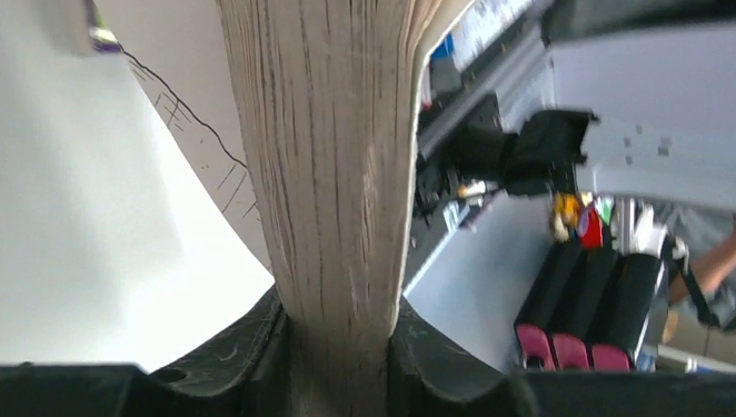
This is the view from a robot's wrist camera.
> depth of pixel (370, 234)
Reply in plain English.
85 mm from the camera.
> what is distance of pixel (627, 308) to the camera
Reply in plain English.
Pixel (627, 308) sits about 749 mm away.
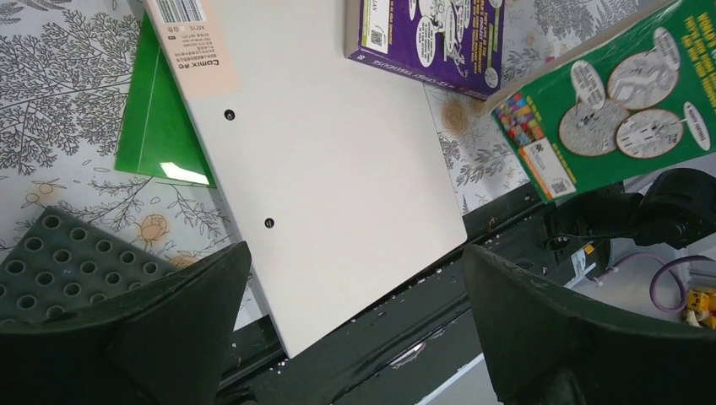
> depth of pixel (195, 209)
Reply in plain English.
279 mm from the camera.
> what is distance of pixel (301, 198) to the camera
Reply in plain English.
Pixel (301, 198) sits about 301 mm away.
